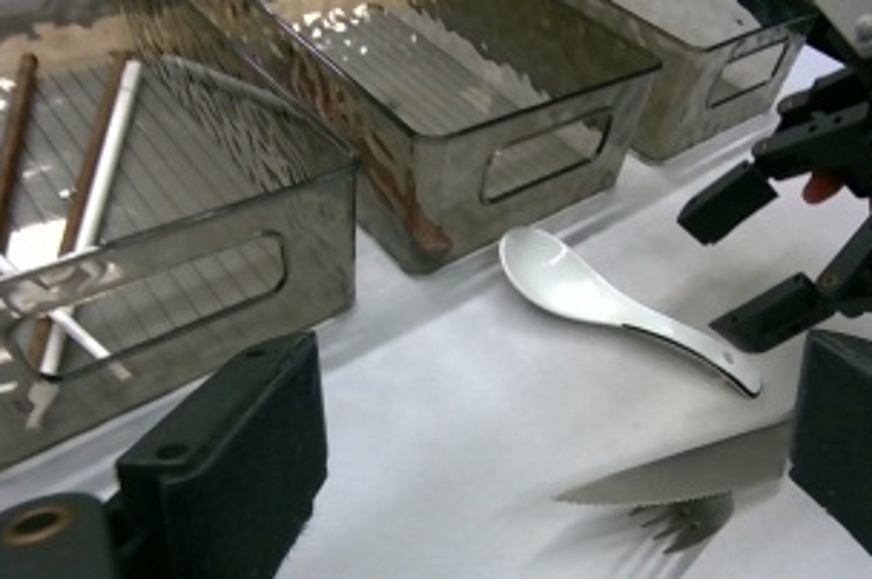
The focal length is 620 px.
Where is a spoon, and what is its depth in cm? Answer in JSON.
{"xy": [555, 279], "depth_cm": 29.1}
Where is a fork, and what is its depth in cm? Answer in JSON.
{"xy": [695, 517], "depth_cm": 23.7}
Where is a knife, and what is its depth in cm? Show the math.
Pixel: (735, 462)
Edges: (673, 456), (688, 499)
Size in the image = sqrt((688 - 673)**2 + (499 - 456)**2) = 46 px
Real size ~ 1.6 cm
Distance from the camera = focal length * real size / size in the image = 620 * 1.6 / 46 = 21.6 cm
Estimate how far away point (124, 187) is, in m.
0.30
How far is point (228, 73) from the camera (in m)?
0.28
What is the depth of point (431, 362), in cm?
26.5
